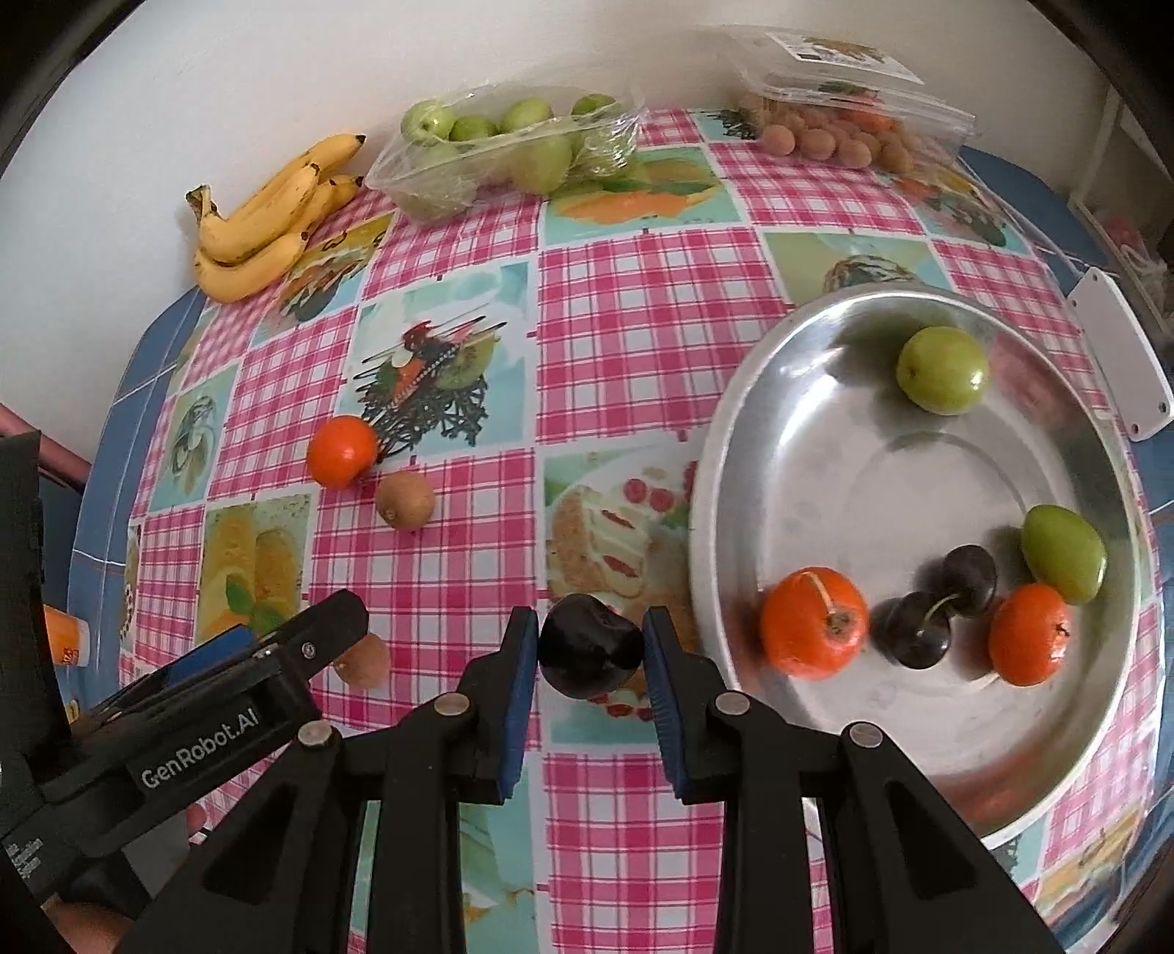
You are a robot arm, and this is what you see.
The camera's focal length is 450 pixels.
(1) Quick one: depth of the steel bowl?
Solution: around 16 cm
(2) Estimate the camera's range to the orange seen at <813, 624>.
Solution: around 12 cm
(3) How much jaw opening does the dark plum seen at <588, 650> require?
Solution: around 3 cm
